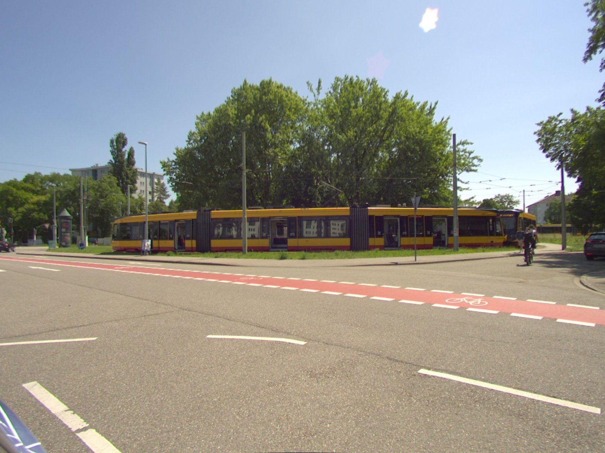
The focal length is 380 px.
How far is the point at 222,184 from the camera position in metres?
43.2

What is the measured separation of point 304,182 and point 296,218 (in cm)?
1416

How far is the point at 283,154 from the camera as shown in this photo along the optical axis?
40473 millimetres

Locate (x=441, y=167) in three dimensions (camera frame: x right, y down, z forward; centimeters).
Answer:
(1425, -596, 3887)

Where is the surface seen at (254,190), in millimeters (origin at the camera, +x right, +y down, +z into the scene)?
(-5445, -4026, 42955)

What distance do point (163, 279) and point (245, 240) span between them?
11.6 metres

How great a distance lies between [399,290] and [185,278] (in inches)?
305

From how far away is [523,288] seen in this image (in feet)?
32.5

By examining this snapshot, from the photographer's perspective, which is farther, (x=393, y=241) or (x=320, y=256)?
(x=393, y=241)

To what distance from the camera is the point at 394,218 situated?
27757 millimetres

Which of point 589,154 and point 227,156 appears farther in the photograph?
point 227,156

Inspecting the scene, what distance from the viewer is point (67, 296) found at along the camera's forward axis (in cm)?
951

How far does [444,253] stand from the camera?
2316 centimetres

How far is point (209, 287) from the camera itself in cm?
1077

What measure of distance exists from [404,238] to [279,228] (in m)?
9.52

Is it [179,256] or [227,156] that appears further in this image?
[227,156]

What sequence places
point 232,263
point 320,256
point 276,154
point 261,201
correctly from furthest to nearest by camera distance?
point 261,201 > point 276,154 > point 320,256 > point 232,263

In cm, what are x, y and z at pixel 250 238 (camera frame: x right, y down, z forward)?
(-417, 89, 3008)

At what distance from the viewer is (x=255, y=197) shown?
160 ft

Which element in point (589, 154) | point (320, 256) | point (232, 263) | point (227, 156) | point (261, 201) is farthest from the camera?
point (261, 201)

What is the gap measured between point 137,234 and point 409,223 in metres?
22.6

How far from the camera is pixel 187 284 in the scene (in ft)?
38.1

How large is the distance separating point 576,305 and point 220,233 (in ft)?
84.5
